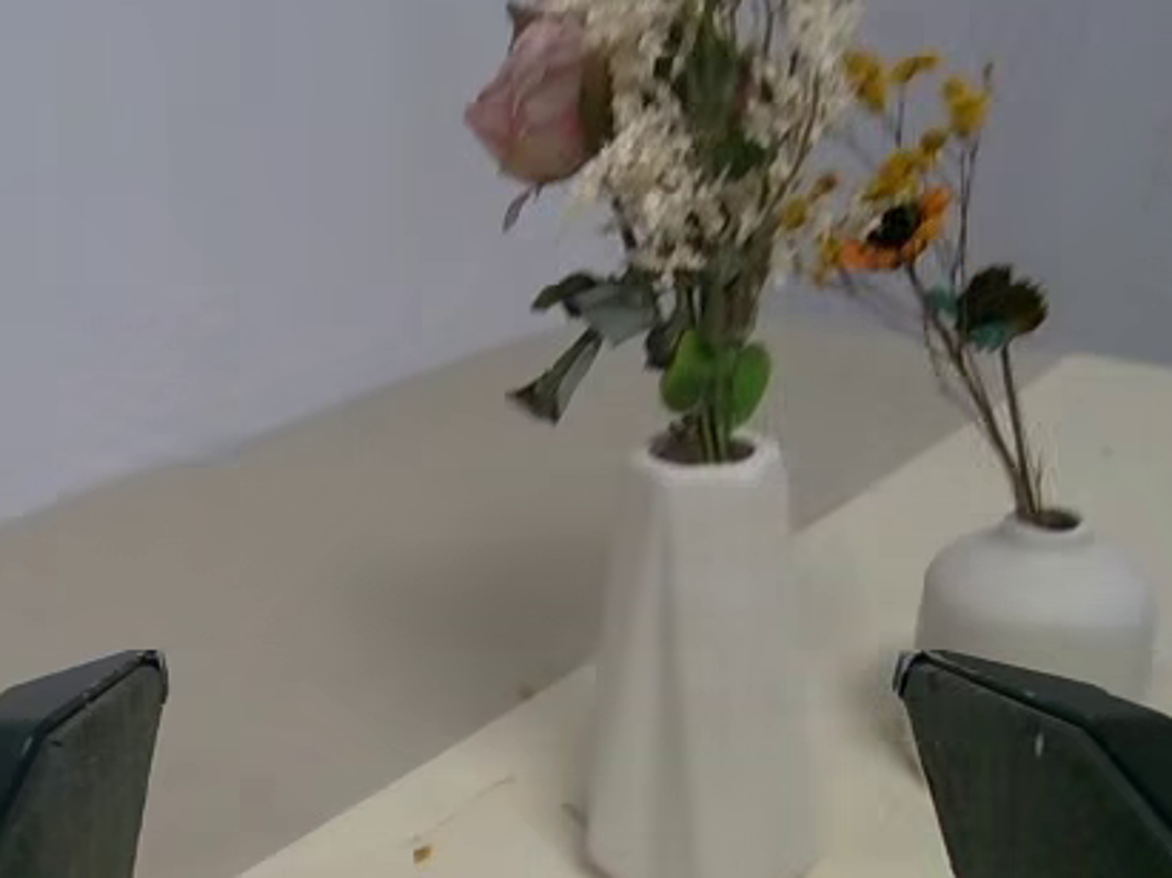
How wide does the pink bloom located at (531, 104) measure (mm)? 36 mm
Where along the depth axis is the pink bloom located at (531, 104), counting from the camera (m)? 0.301 m
